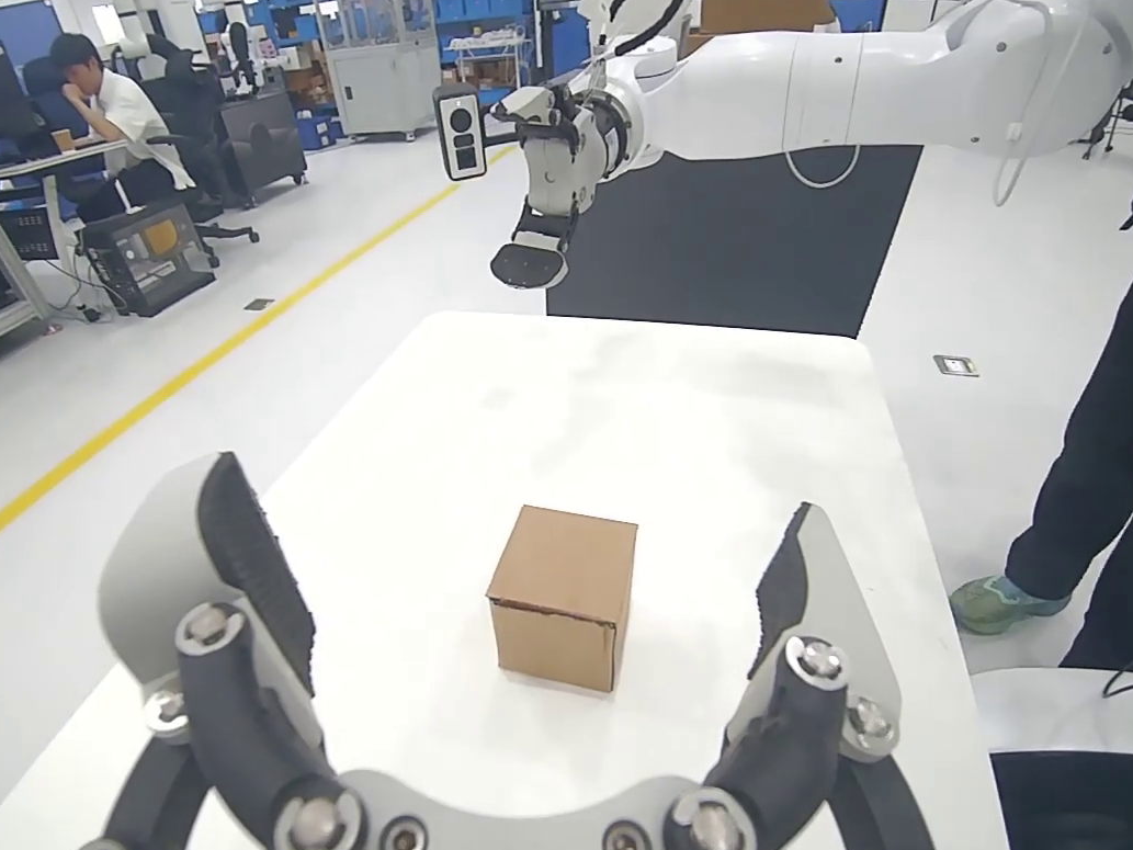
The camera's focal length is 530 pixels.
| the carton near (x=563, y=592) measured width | 8.4 cm |
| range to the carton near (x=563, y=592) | 31.4 cm |
